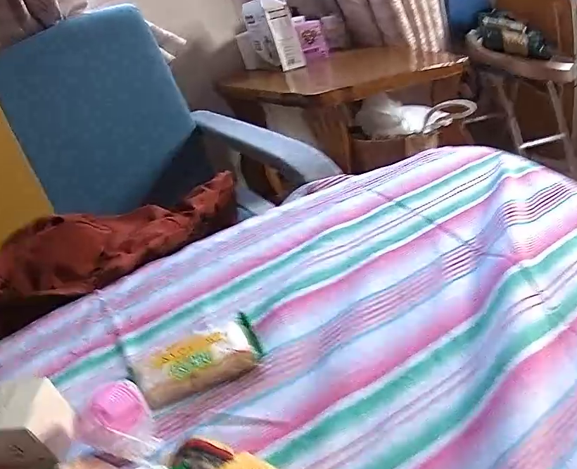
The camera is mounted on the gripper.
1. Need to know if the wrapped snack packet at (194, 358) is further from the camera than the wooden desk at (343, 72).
No
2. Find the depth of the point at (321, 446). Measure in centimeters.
25.0cm
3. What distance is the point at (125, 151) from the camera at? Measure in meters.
0.917m
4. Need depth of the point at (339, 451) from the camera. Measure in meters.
0.244m
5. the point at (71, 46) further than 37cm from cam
Yes
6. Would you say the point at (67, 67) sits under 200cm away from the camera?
Yes
